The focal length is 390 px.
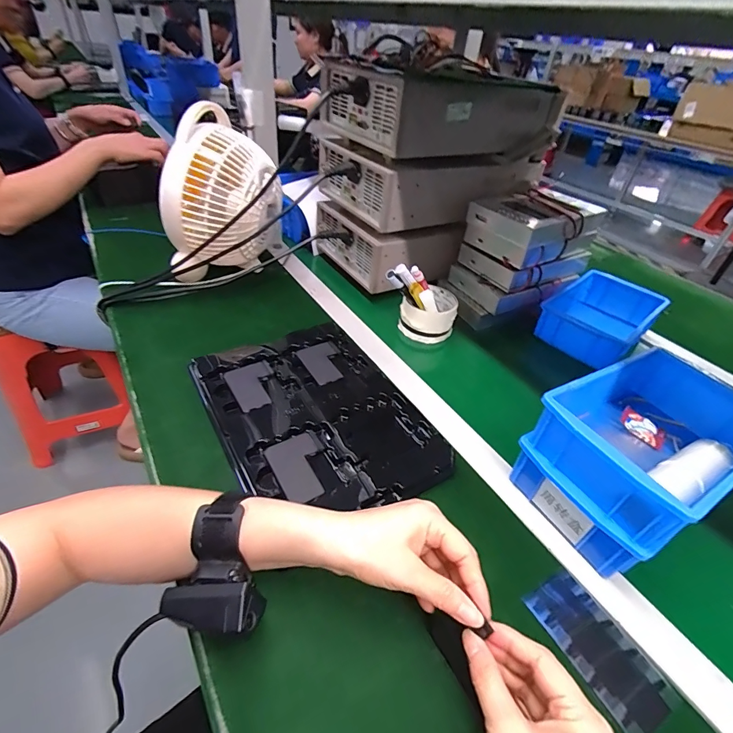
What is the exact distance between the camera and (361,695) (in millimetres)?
283

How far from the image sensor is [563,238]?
606mm

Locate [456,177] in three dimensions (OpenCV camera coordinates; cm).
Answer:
(14.4, -30.1, 62.6)

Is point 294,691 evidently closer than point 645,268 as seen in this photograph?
Yes

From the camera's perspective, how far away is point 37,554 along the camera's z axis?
281mm

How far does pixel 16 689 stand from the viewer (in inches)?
20.84

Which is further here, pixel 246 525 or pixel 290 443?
pixel 290 443

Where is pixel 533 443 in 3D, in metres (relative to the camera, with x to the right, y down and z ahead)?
(0.162, 0.075, 0.380)

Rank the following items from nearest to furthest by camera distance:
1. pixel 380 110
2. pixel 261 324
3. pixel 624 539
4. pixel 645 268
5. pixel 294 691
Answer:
pixel 294 691 < pixel 624 539 < pixel 380 110 < pixel 261 324 < pixel 645 268

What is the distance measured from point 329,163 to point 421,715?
75.2cm

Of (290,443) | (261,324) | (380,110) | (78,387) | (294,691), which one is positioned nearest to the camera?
(294,691)

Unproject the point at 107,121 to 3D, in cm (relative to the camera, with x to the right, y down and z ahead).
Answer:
(-66.1, -62.4, 100.1)

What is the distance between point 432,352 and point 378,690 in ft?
1.464

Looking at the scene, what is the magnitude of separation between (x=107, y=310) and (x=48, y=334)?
520 millimetres

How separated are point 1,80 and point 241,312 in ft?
2.407

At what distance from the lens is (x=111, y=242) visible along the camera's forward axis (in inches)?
31.81

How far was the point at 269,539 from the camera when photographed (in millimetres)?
283

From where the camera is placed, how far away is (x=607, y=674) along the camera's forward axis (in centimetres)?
30.2

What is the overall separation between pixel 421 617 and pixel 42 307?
1.052 meters

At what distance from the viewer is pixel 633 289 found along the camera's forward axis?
700mm

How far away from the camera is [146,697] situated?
54.3cm

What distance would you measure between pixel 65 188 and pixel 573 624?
1129mm
